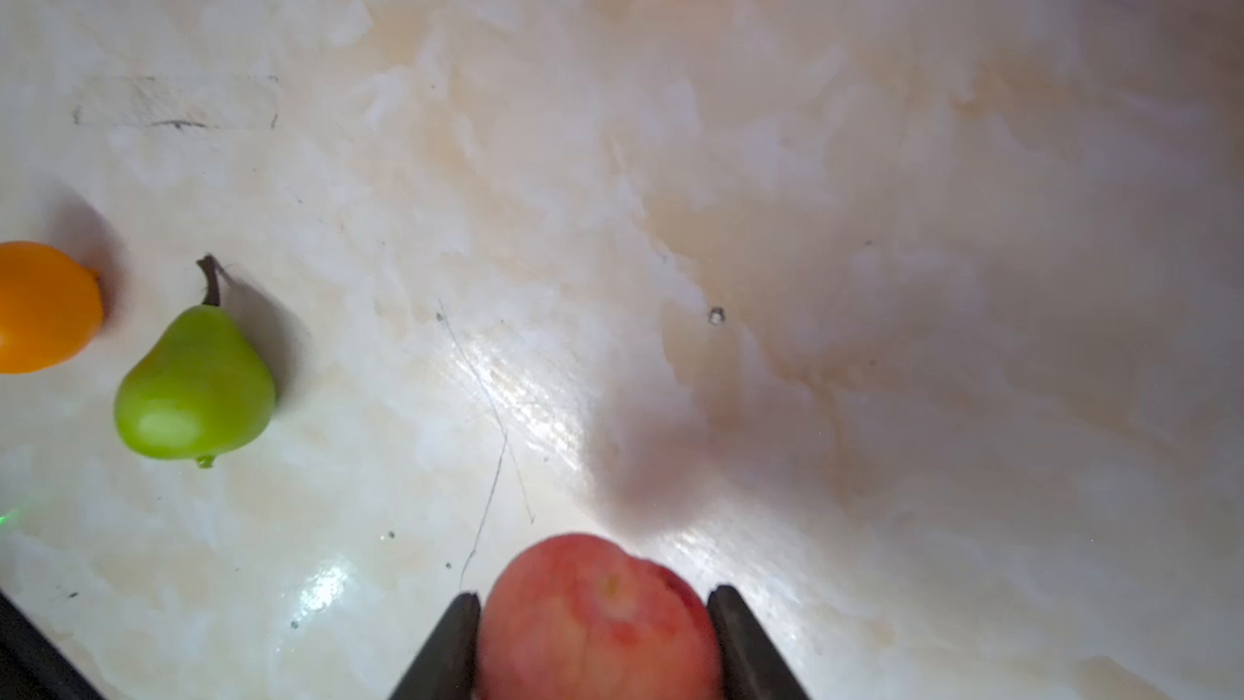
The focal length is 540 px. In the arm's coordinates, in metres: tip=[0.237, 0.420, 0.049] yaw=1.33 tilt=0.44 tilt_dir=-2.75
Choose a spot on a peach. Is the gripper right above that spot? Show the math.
Peach: at (598, 686)
Going straight down, the gripper lands at: (591, 617)
Gap right in the picture ≈ 0.007 m
Gap up in the picture ≈ 0.006 m, after correcting for the viewing angle (in raw pixels, the point is below the landing spot)
Picture right, in the arm's axes = (cos(yaw), sin(yaw)) = (cos(1.33), sin(1.33)) = (0.238, 0.971)
Picture up, in the arm's axes = (-sin(yaw), cos(yaw)) = (-0.971, 0.238)
Move = gap right × picture right + gap up × picture up = 0.007 × (0.238, 0.971) + 0.006 × (-0.971, 0.238) = (-0.004, 0.008) m
Goal = tip + move = (0.237, 0.420) + (-0.004, 0.008) = (0.233, 0.428) m
Distance to move = √((-0.004)² + 0.008²) = 0.009 m
Lined up (within 0.02 m)? 0.009 < 0.02, so yes
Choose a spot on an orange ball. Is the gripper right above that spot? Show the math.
Orange ball: at (12, 302)
Going straight down, the gripper lands at: (591, 617)
Gap right in the picture ≈ -0.154 m
Gap up in the picture ≈ 0.048 m
Picture right, in the arm's axes = (cos(yaw), sin(yaw)) = (cos(1.33), sin(1.33)) = (0.238, 0.971)
Picture up, in the arm's axes = (-sin(yaw), cos(yaw)) = (-0.971, 0.238)
Move = gap right × picture right + gap up × picture up = -0.154 × (0.238, 0.971) + 0.048 × (-0.971, 0.238) = (-0.083, -0.138) m
Goal = tip + move = (0.237, 0.420) + (-0.083, -0.138) = (0.154, 0.282) m
Distance to move = √((-0.083)² + (-0.138)²) = 0.161 m
Lined up (within 0.02 m)? 0.161 ≥ 0.02, so no
